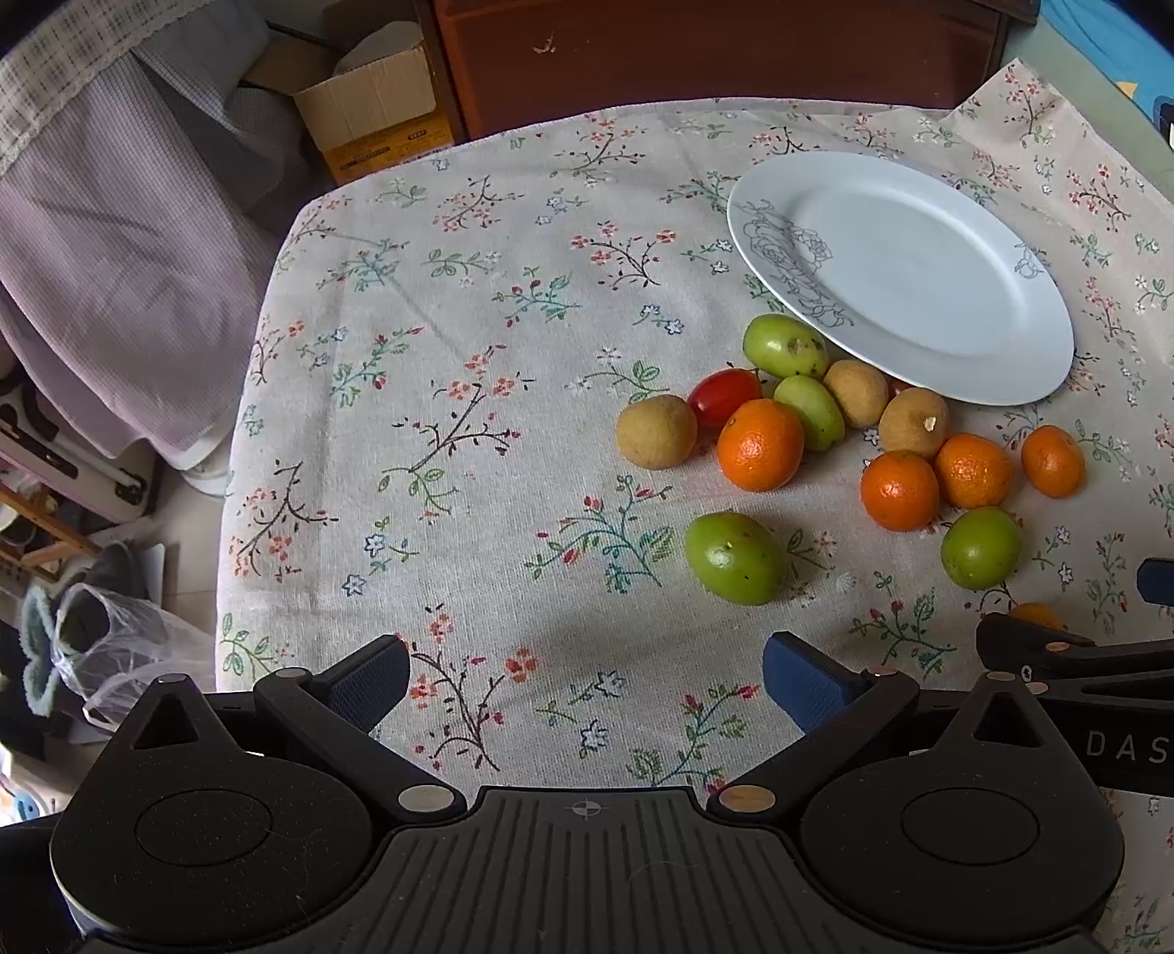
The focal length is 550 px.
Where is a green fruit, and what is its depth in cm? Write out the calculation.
Pixel: (734, 557)
Endpoints: (687, 559), (785, 559)
Apparent size = 785 - 687 = 98 px
Actual size ~ 3.2 cm
Distance from the camera = focal length * actual size / apparent size = 550 * 3.2 / 98 = 18.0 cm
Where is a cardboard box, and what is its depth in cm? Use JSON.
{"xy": [374, 118], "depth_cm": 37.4}
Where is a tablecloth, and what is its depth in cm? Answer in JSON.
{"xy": [456, 410], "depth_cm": 22.8}
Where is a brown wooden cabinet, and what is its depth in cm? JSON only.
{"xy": [720, 52], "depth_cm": 27.5}
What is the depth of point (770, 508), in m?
0.194
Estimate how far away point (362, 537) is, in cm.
20.5
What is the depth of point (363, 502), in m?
0.212
